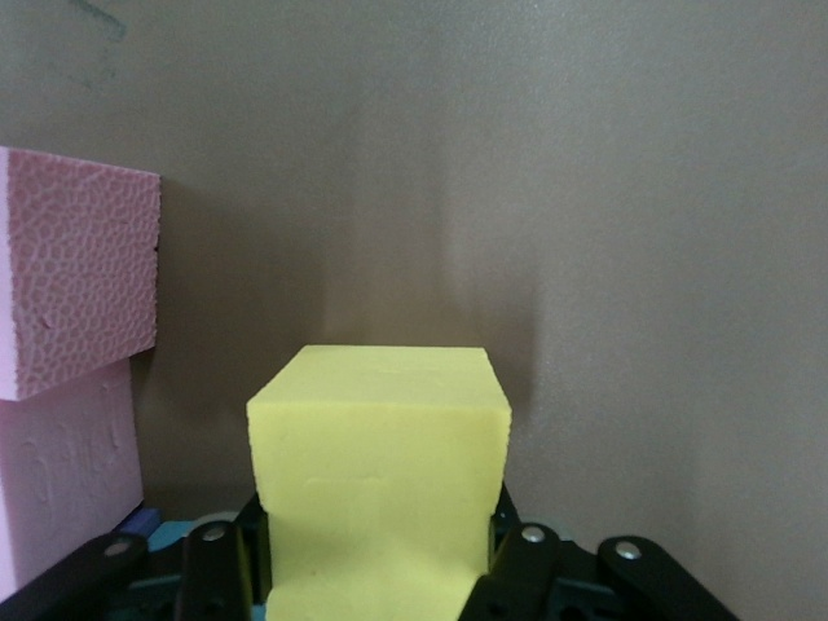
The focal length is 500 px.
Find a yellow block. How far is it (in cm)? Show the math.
Pixel: (378, 443)
Endpoints: (256, 483), (500, 483)
Apparent span = 500 - 256 = 244 px
Actual span: about 6.0 cm
Depth = focal length * actual span / apparent span = 500 * 6.0 / 244 = 12.3 cm
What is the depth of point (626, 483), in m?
0.180
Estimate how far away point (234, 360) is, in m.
0.178
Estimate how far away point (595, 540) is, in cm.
18.5
